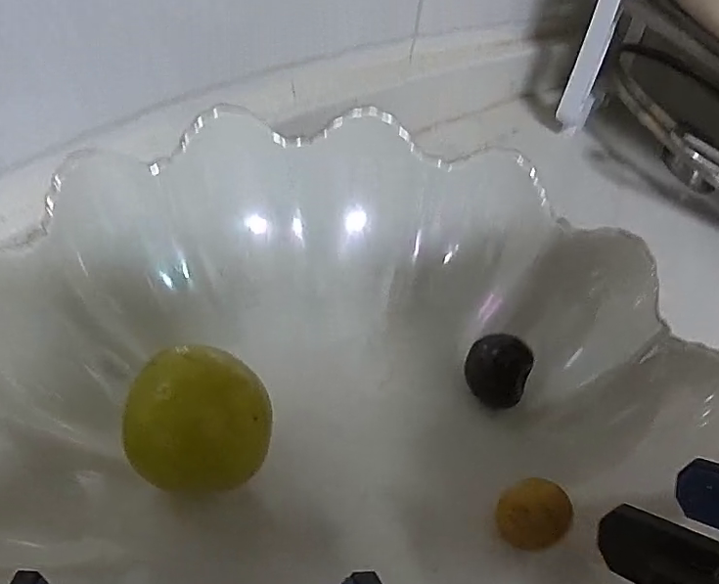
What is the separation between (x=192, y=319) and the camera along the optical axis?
0.224 m

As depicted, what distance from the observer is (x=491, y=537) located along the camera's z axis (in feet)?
0.666

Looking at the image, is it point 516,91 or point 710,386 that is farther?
point 516,91

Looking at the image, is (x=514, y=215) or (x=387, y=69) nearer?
(x=514, y=215)

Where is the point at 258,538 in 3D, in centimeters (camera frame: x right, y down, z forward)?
(-3.2, 8.1, 18.4)

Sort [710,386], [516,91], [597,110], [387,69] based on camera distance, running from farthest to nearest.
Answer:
1. [597,110]
2. [516,91]
3. [387,69]
4. [710,386]

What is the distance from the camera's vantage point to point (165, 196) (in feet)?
0.721

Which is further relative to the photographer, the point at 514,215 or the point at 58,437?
the point at 514,215

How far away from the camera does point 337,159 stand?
0.818 ft

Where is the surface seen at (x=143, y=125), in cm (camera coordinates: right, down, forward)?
(-8.9, -7.6, 24.5)

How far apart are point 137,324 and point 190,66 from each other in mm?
119

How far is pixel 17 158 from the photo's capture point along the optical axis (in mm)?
206

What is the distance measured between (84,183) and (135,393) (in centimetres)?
8.4

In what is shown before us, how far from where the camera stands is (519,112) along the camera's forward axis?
17.39 inches

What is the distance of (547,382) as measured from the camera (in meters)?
0.241

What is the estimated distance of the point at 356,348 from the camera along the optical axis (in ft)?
0.799

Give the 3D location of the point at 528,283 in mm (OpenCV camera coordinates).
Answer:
(72, -6, 250)

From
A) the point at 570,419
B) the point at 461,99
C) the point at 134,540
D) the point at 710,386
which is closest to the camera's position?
the point at 134,540

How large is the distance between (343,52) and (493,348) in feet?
0.589

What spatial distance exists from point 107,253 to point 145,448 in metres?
0.078

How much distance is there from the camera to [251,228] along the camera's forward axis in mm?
239

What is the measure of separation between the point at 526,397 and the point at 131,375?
15.7 centimetres

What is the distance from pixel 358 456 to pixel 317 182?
11.1cm
